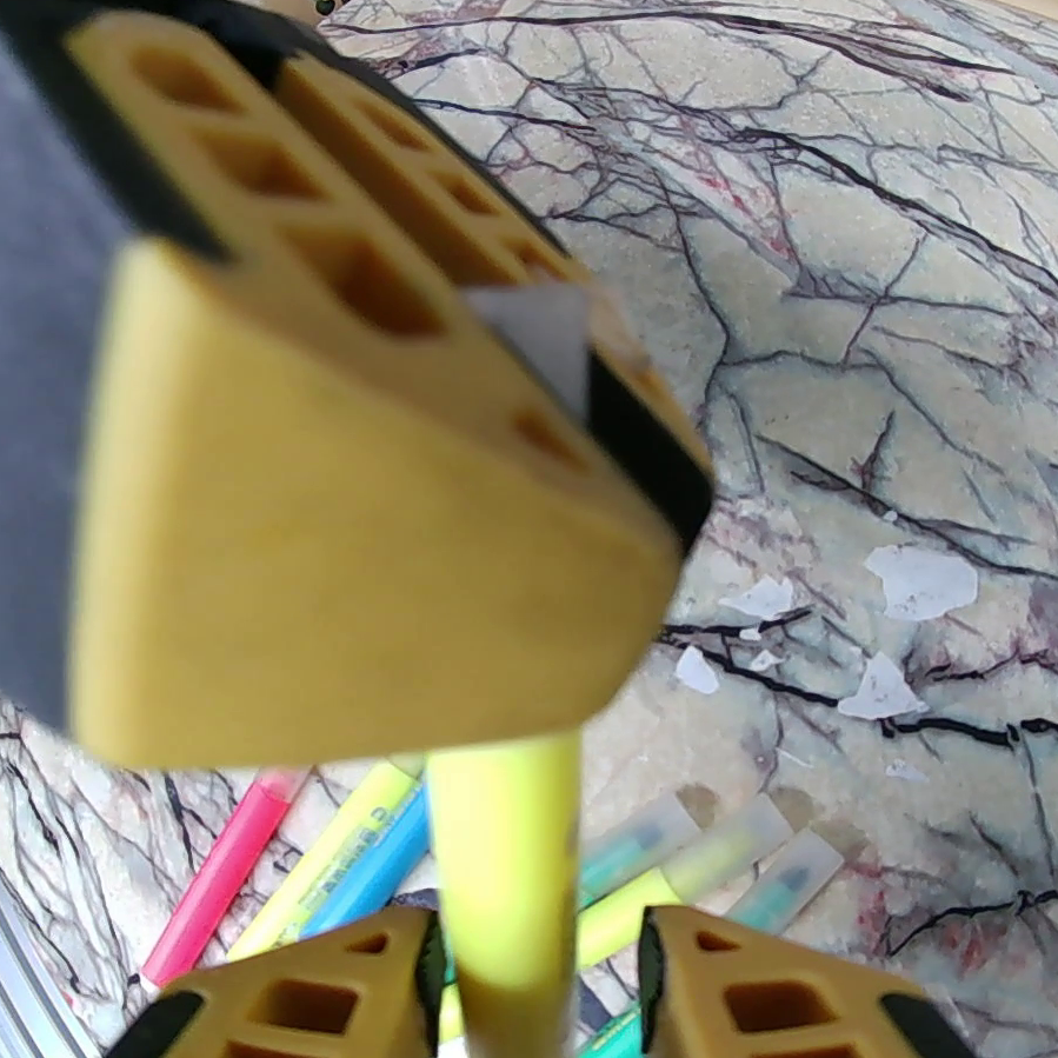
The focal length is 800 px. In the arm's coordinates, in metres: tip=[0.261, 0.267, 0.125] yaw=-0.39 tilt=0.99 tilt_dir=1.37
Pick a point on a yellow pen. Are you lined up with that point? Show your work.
Yellow pen: pixel (510, 878)
Going straight down, the gripper lands at: (562, 881)
Error right in the picture: about 0.000 m
Error up in the picture: about 0.001 m
Picture right, in the arm's axes = (cos(yaw), sin(yaw)) = (cos(-0.39), sin(-0.39)) = (0.925, -0.380)
Picture up, in the arm's axes = (-sin(yaw), cos(yaw)) = (0.380, 0.925)
Move = error right * picture right + error up * picture up = 0.000 * (0.925, -0.380) + 0.001 * (0.380, 0.925) = (0.000, 0.001) m
Target = tip + move = (0.261, 0.267) + (0.000, 0.001) = (0.261, 0.268) m
Length of the move = sqrt(0.000^2 + 0.001^2) = 0.001 m
Lined up (within 0.02 m)? 0.001 < 0.02, so yes
